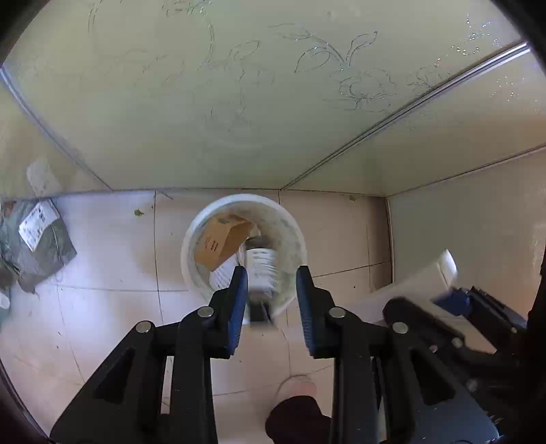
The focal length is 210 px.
Of the spot at pixel (381, 133) and the spot at pixel (110, 215), nearest the camera position is the spot at pixel (381, 133).
The photo places the spot at pixel (302, 187) at a depth of 47.0 centimetres.
The spot at pixel (116, 285) sits 32.2 centimetres from the camera.
In this image, the depth of the spot at pixel (181, 66) is roughly 12.7 centimetres.
In this image, the depth of the spot at pixel (224, 366) is roughly 37.8 centimetres.
